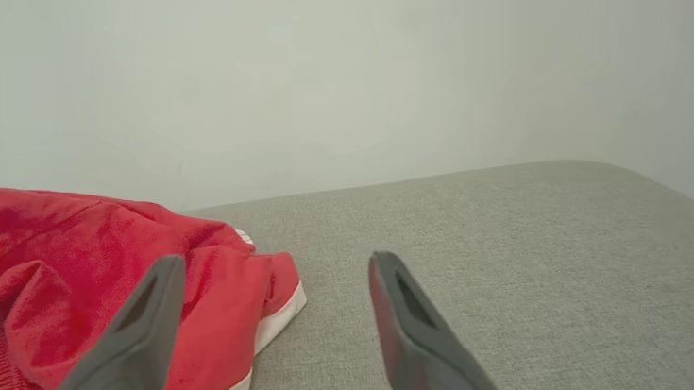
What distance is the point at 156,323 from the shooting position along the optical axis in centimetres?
8.4

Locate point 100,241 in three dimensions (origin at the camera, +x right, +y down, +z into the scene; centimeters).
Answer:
(-14.2, 2.6, 25.1)

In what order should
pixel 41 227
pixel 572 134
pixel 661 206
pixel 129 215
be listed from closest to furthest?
pixel 41 227
pixel 129 215
pixel 661 206
pixel 572 134

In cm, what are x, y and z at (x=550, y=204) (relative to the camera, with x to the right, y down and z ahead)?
(17.1, 0.9, 41.2)

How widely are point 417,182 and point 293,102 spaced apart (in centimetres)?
21.3

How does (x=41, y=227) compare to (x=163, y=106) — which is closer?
(x=41, y=227)

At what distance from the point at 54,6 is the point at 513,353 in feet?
1.979

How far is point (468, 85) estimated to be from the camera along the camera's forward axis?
0.640 m

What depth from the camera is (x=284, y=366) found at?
239mm

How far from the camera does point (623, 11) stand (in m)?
0.634

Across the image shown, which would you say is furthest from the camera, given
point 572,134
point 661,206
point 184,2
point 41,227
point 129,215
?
point 572,134

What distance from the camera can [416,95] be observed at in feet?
2.086

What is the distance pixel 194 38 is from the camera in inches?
22.48

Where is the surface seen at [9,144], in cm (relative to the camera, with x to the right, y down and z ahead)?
(-44.4, -7.1, 57.3)

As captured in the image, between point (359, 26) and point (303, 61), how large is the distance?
7.8 cm

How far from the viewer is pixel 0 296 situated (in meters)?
0.195

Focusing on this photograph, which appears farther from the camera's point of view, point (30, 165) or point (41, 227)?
point (30, 165)

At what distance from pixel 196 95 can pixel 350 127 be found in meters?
0.204

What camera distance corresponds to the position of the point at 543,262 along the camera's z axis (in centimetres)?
32.5

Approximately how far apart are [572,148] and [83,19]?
65.7cm

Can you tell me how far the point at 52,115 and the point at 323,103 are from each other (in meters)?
0.351

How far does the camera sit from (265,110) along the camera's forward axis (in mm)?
612

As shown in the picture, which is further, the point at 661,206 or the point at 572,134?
the point at 572,134
